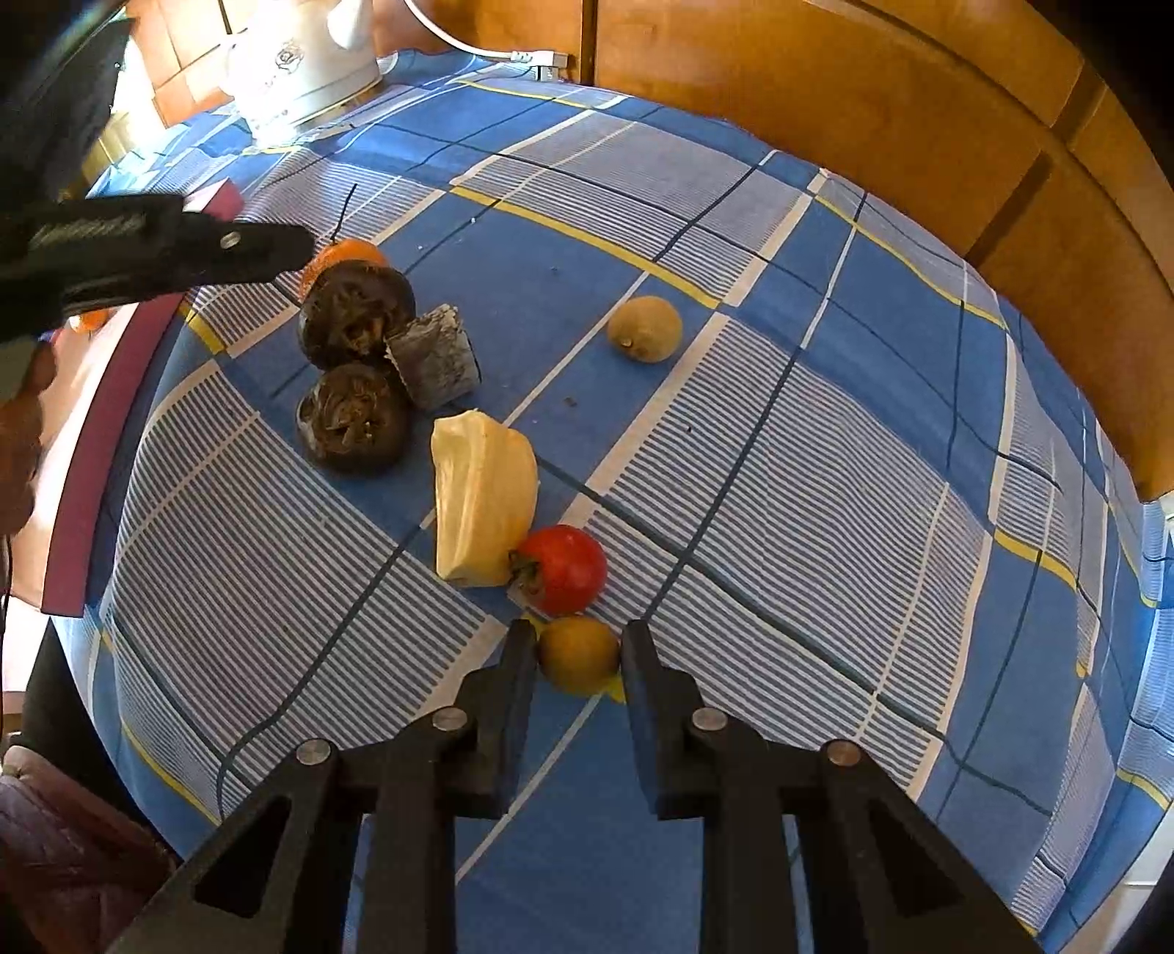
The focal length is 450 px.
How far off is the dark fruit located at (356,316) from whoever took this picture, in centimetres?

13.4 centimetres

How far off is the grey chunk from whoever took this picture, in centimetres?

13.5 centimetres

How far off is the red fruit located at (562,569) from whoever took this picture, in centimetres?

11.9 centimetres

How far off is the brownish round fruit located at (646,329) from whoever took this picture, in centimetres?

15.3 centimetres

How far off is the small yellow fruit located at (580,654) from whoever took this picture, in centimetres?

11.7 centimetres

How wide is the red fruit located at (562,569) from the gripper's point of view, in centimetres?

2.6 centimetres

